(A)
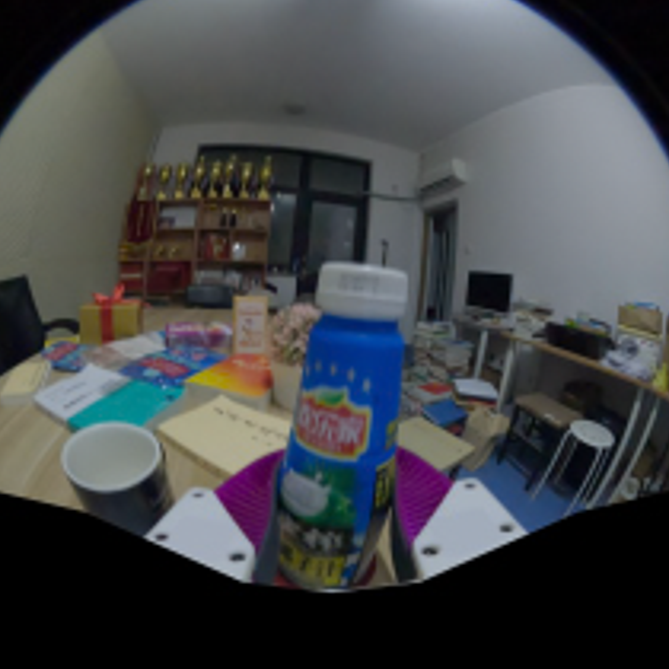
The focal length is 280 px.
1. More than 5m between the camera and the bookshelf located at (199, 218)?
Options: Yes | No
No
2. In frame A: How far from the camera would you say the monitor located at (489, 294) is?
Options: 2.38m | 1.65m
2.38m
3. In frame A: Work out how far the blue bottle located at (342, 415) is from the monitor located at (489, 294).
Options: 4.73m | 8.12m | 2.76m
2.76m
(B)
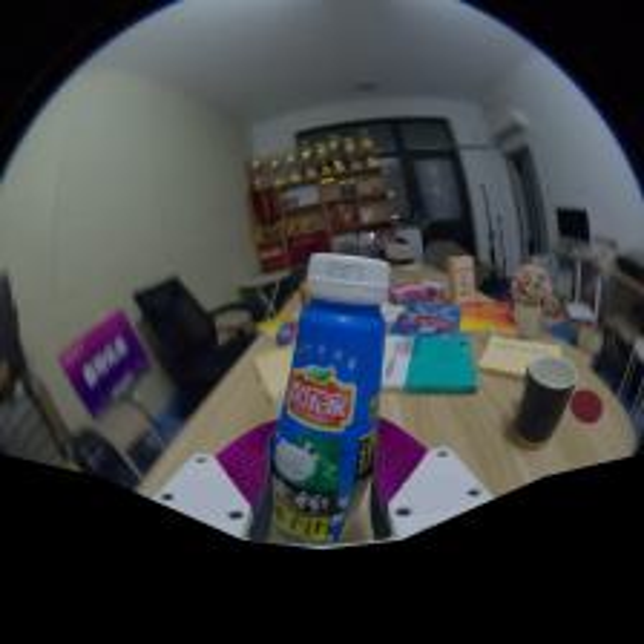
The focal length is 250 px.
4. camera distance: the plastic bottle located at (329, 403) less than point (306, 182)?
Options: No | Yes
Yes
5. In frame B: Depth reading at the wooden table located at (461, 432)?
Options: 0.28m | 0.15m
0.28m
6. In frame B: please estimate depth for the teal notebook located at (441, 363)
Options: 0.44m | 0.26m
0.44m
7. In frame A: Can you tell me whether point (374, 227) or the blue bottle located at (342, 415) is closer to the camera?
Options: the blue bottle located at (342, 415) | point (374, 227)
the blue bottle located at (342, 415)
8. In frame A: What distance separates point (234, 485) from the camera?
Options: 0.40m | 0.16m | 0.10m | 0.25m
0.10m
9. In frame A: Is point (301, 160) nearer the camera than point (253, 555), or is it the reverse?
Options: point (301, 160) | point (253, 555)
point (253, 555)
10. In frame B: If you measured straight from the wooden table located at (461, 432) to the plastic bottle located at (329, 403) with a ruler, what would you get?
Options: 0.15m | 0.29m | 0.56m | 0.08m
0.29m
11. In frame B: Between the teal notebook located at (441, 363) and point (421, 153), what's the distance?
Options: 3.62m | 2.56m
3.62m
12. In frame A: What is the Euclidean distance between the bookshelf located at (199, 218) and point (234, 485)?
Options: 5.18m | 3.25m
3.25m
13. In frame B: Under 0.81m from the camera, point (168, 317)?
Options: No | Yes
No
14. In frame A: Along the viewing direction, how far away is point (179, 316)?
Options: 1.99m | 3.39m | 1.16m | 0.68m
1.16m
